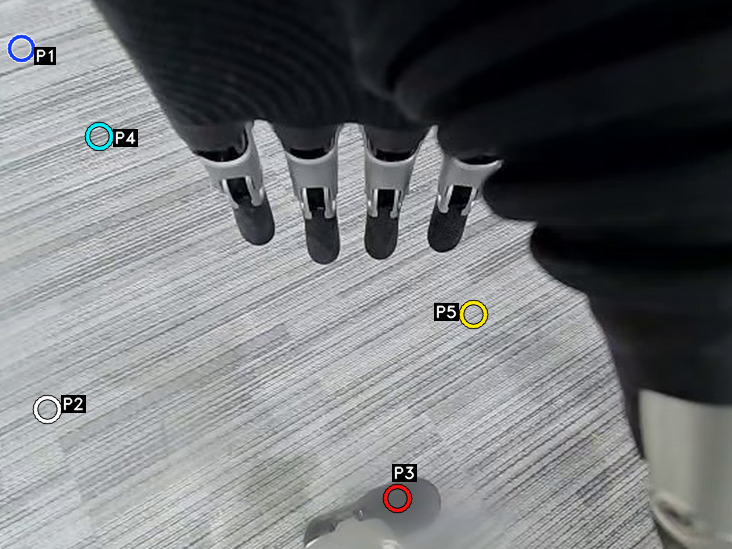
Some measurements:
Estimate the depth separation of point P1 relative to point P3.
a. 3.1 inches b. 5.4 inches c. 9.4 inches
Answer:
c
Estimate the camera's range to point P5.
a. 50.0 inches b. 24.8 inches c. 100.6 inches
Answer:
b
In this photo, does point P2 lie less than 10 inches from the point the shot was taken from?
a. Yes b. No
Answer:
b
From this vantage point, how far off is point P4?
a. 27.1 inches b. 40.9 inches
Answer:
a
